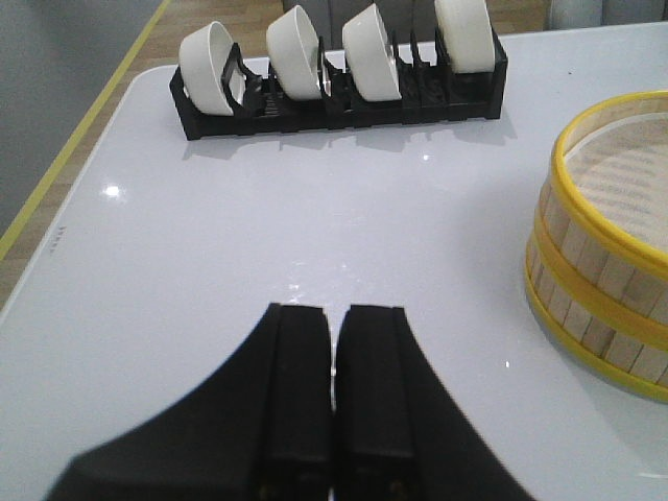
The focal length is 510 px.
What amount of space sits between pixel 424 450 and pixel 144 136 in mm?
684

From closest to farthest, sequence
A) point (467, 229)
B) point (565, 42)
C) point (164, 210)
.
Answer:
point (467, 229)
point (164, 210)
point (565, 42)

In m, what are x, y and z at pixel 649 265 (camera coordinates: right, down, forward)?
(0.187, 0.023, 0.306)

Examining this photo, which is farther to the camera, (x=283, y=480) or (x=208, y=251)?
(x=208, y=251)

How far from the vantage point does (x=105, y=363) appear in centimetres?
43.4

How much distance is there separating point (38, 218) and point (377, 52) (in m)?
1.69

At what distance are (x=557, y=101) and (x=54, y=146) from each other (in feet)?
6.68

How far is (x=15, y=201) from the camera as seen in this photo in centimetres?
185.5

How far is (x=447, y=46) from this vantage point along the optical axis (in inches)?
23.76

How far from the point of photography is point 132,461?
0.213 feet

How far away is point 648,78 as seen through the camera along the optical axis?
0.68 meters

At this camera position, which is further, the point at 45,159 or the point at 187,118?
the point at 45,159

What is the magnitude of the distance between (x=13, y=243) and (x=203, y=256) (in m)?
1.59

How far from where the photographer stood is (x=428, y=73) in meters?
0.69

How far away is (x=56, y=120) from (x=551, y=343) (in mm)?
2243

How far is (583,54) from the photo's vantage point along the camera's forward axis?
0.74 meters

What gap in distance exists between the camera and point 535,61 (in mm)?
739

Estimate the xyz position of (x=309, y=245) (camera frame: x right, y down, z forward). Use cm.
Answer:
(-2.6, 1.8, 51.3)

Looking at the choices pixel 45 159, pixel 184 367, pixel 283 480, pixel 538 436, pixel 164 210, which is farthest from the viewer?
pixel 45 159

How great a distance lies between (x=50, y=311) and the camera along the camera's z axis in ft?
1.58

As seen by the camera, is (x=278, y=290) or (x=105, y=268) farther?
(x=105, y=268)

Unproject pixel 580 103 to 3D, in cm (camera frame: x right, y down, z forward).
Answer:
(31.1, -15.6, 65.2)

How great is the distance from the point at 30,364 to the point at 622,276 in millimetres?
465
